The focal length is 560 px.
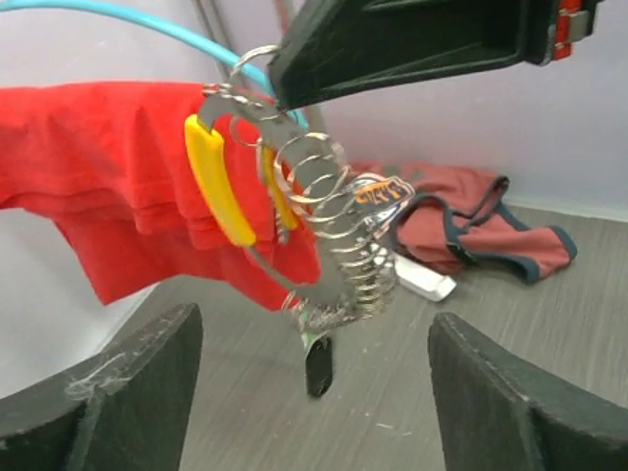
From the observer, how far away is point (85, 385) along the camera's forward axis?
9.0cm

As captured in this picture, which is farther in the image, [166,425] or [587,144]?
[587,144]

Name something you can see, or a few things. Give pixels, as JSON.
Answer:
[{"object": "black-headed key", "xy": [318, 367]}, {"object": "keyring", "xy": [219, 178]}]

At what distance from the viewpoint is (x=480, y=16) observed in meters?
0.177

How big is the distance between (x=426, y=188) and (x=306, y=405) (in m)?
0.366

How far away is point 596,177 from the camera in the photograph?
30.26 inches

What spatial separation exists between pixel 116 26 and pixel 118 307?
40.2 centimetres

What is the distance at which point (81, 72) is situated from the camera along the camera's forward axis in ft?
2.419

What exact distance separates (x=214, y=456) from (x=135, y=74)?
537 mm

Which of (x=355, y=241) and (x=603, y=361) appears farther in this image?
(x=603, y=361)

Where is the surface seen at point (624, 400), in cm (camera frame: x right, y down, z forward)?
(31.5, 16.8, 54.8)

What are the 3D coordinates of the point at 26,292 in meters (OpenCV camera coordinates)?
(-0.374, 0.074, 0.720)

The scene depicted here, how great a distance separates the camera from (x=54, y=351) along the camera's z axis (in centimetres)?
76.7

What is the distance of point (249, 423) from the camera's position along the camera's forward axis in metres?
0.645

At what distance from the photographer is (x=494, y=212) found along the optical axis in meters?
0.779

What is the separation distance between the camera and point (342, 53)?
0.548 feet

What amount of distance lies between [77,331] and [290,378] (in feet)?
1.099

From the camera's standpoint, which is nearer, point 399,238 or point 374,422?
point 374,422
